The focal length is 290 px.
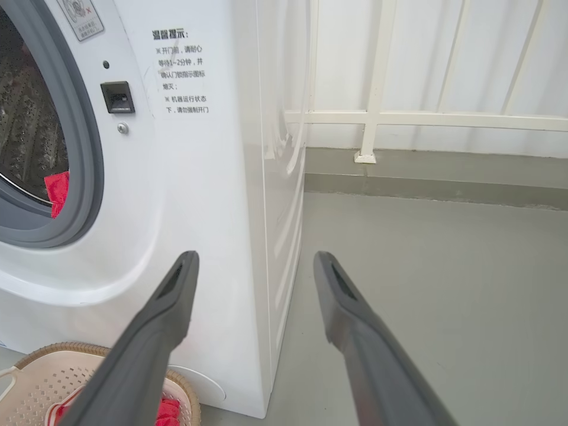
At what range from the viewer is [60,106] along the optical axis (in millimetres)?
193

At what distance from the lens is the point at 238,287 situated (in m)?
0.244

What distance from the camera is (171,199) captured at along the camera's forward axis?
20.5 centimetres

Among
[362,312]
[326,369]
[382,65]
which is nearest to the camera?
[362,312]

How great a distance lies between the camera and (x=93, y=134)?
0.207 metres

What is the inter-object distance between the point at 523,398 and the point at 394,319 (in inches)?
7.99

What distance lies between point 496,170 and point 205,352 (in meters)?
1.034

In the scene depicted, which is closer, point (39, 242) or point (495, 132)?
point (39, 242)

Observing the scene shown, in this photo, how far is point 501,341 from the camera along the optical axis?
52.9cm

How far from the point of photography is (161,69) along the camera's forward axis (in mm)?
155

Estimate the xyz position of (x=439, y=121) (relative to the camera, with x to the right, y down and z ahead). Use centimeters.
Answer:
(46.9, -27.8, 93.3)

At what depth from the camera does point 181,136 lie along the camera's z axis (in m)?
0.176

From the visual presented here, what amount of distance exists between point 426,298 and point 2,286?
2.350 ft

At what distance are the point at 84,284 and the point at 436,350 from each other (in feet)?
1.805

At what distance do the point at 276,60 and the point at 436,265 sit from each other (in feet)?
2.038

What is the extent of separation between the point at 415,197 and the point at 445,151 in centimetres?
26.8

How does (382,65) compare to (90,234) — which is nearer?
(90,234)

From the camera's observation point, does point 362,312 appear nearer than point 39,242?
Yes

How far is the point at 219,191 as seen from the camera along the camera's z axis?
0.638 ft

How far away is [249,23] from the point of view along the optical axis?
0.156 metres

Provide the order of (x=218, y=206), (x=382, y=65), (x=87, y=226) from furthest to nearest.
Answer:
(x=382, y=65) → (x=87, y=226) → (x=218, y=206)

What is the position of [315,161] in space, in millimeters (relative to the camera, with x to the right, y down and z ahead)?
(108, -177, 1029)

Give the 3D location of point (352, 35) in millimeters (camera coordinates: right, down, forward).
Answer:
(198, -518, 863)
